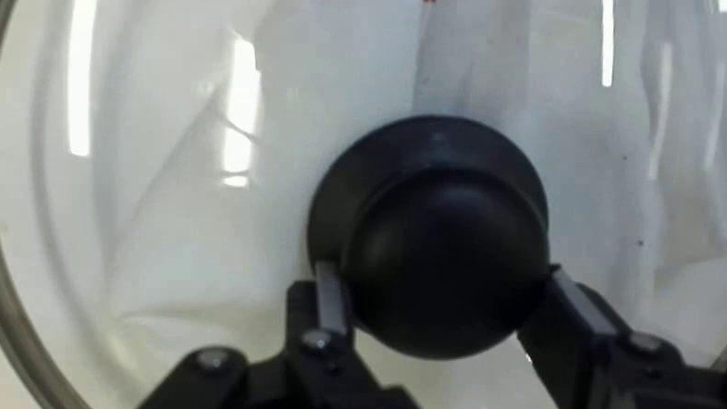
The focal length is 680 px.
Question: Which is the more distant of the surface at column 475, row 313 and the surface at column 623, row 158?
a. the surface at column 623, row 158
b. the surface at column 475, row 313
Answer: a. the surface at column 623, row 158

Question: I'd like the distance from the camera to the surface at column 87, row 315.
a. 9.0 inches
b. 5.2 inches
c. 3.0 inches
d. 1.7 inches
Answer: a. 9.0 inches

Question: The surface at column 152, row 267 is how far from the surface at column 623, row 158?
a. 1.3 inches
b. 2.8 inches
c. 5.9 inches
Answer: c. 5.9 inches

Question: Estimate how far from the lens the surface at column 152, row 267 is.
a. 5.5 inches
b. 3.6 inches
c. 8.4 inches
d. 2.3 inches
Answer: c. 8.4 inches

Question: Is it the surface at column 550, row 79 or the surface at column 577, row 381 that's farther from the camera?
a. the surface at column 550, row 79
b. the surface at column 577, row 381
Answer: a. the surface at column 550, row 79

